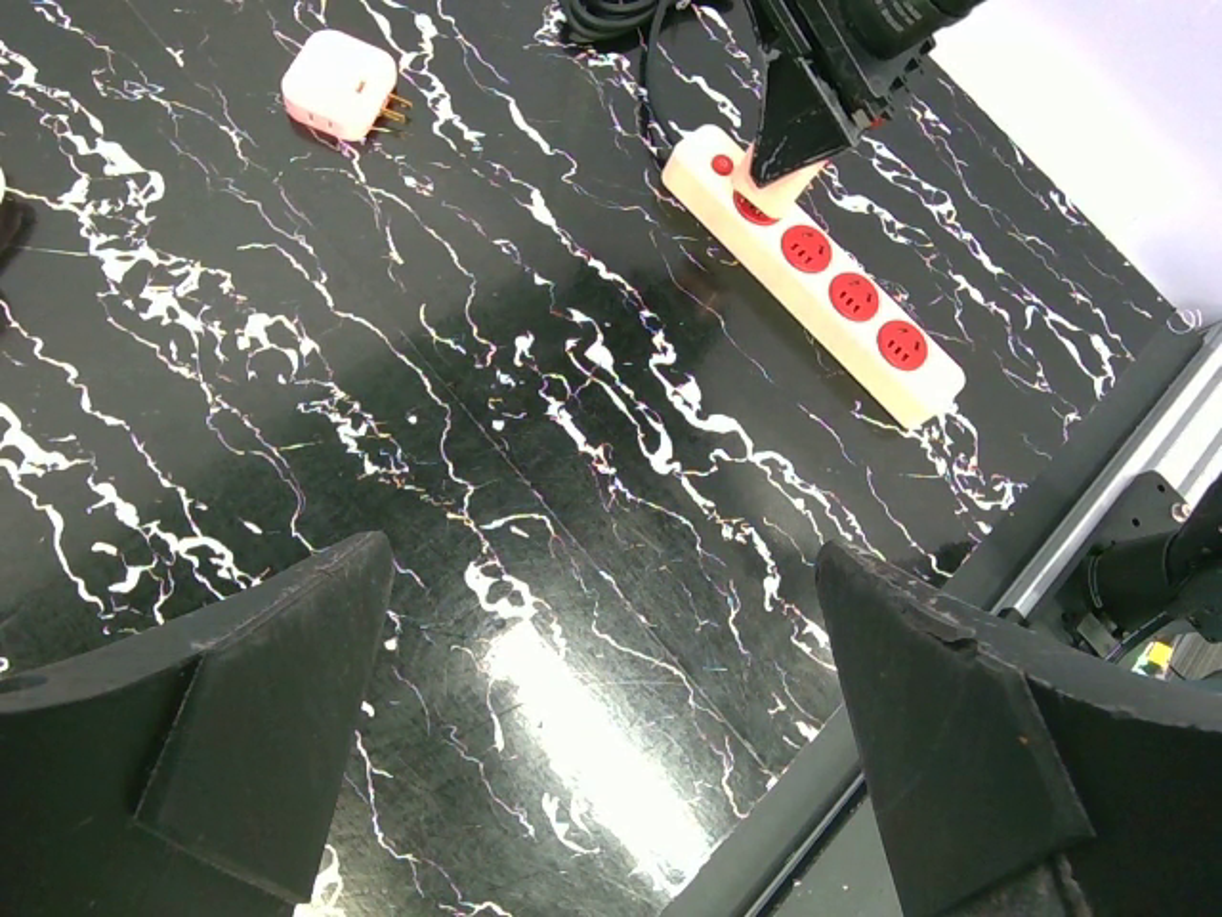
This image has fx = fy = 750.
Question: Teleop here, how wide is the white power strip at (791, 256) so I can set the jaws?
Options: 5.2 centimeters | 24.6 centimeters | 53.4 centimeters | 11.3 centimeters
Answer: 5.2 centimeters

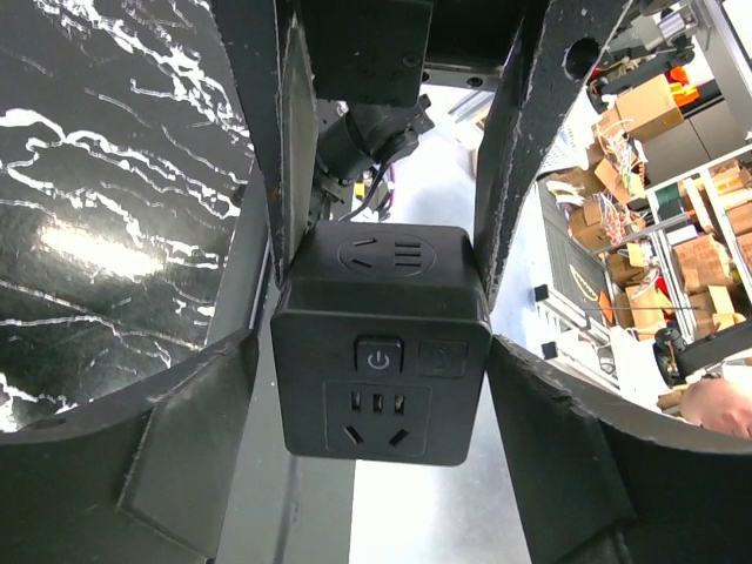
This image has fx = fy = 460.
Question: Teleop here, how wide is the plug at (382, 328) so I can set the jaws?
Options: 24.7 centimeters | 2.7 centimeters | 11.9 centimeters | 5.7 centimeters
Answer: 5.7 centimeters

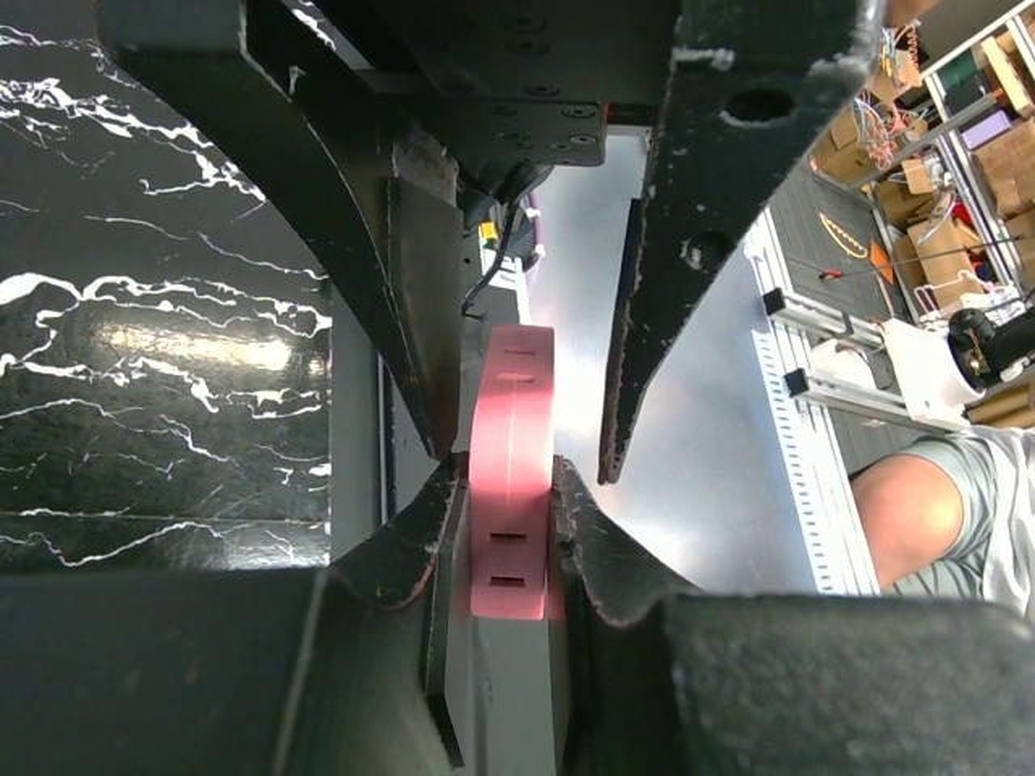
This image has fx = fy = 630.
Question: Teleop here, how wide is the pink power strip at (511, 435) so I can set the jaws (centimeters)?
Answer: 1.6 centimeters

